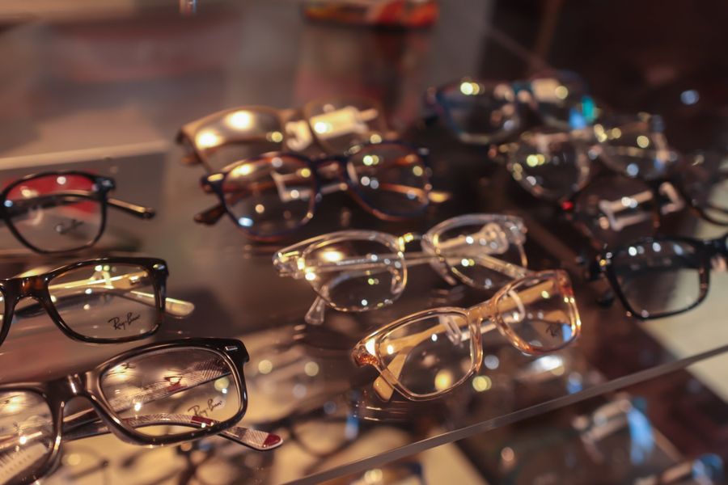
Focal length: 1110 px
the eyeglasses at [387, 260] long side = 12 centimetres.
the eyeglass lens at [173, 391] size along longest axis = 6 centimetres.
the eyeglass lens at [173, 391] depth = 47 centimetres.
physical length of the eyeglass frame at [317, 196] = 12 centimetres.
